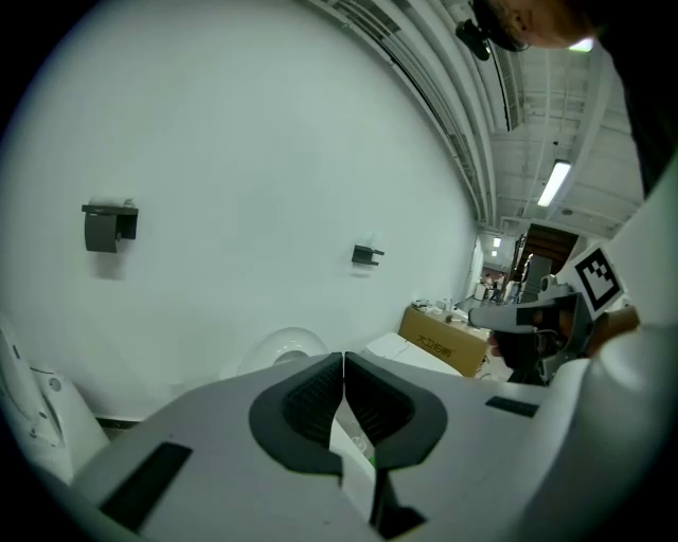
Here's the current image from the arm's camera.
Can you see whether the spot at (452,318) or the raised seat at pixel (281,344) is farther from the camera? The spot at (452,318)
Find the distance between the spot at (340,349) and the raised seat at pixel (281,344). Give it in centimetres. 73.8cm
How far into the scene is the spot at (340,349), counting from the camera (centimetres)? 106.7cm
